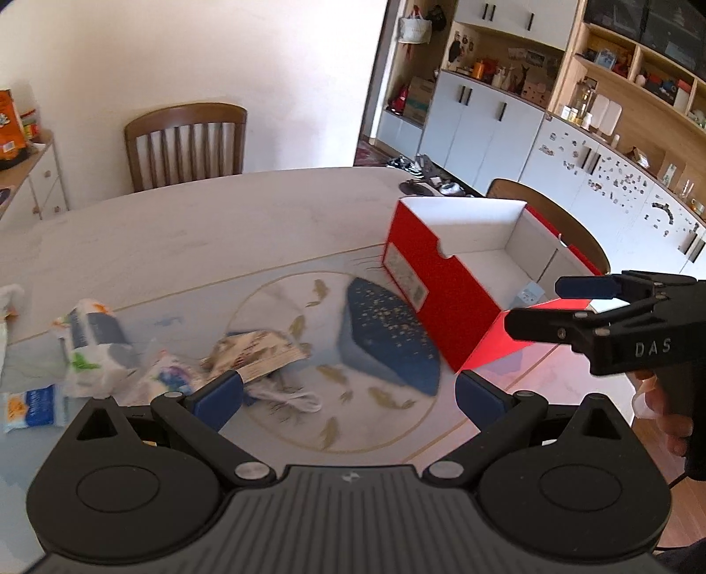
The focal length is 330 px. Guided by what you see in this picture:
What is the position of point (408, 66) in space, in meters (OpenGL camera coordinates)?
(0.551, 2.170, -2.569)

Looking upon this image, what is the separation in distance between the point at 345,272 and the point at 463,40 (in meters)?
2.722

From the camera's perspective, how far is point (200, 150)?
107.3 cm

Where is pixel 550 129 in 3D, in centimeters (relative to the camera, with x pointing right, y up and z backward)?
(126.4, 104.6, -162.1)

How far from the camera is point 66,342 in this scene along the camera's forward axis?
23.2 centimetres

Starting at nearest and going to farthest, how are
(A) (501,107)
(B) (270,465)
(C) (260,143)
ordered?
(B) (270,465) → (C) (260,143) → (A) (501,107)

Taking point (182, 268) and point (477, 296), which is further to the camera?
point (182, 268)

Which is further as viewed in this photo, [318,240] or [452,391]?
[318,240]

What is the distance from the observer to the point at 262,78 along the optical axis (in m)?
1.026

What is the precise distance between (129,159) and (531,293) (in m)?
1.228

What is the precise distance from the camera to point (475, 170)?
224.8cm

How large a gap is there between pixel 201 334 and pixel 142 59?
3.460ft

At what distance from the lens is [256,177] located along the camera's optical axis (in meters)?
0.627

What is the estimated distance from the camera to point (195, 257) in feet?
1.416

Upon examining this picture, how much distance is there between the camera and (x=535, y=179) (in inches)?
72.74

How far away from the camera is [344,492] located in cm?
5.4

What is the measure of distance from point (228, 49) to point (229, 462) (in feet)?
4.200

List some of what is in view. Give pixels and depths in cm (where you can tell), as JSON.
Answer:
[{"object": "white cable", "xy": [295, 399]}, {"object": "brown packet", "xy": [260, 353], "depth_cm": 27.3}, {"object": "red box", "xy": [437, 282], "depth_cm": 37.5}, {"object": "speckled blue pouch", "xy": [388, 335], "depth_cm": 39.5}, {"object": "fish-patterned mat", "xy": [282, 291], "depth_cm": 41.5}]
